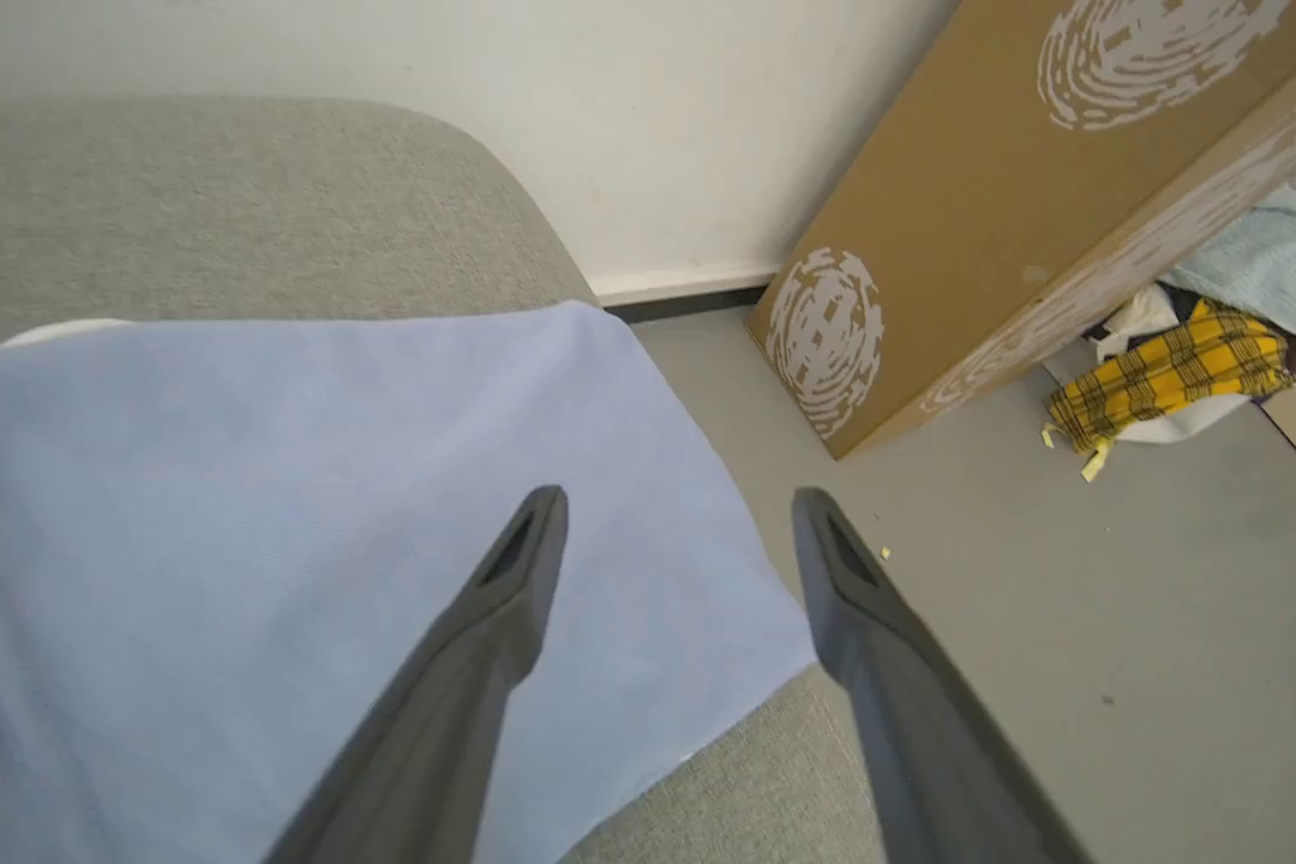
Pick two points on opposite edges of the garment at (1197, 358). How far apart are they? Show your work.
Actual size ≈ 40.6 cm
Edges: (1047, 406), (1280, 332)
Apparent size = sqrt((1280 - 1047)^2 + (406 - 332)^2) = 244 px
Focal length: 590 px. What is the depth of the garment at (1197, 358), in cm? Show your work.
Distance = focal length * actual size / apparent size = 590 * 40.6 / 244 = 98.2 cm
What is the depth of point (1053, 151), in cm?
52.4
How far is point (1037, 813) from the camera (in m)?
0.06
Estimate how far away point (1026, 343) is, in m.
0.78
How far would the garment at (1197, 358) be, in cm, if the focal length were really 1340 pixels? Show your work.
Distance = focal length * actual size / apparent size = 1340 * 40.6 / 244 = 223.0 cm
